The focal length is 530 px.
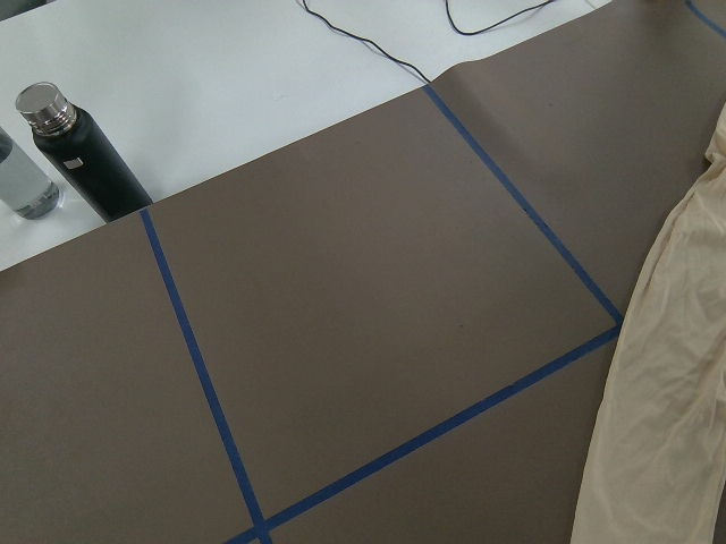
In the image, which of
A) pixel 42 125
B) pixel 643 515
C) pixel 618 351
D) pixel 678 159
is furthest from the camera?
pixel 678 159

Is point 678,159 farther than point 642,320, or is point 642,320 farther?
point 678,159

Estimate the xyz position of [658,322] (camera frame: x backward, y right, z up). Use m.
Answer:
(-0.529, 0.296, -0.048)

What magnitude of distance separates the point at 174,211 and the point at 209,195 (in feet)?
0.152

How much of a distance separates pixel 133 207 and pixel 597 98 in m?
0.630

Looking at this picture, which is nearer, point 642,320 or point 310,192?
point 642,320

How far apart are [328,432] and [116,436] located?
0.210 m

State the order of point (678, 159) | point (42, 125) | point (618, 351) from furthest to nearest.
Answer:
point (678, 159)
point (42, 125)
point (618, 351)

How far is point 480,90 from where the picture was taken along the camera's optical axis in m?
0.700

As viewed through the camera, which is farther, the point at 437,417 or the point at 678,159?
the point at 678,159

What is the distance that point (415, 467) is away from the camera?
48.6 cm

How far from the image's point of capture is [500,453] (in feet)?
1.594

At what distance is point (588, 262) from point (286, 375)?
0.343 m

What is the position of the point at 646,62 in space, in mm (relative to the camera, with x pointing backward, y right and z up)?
(-701, 376, 283)

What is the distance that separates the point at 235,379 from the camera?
1.767 feet

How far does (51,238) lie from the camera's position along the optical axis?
0.755 meters

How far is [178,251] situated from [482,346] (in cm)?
36.1

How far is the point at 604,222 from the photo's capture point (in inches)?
23.31

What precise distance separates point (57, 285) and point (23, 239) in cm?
21.3

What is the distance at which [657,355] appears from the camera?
515mm

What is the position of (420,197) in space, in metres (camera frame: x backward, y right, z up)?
(-0.627, 0.067, 0.092)

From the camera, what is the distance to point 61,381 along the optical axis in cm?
55.1

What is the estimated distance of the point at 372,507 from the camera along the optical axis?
1.552 feet
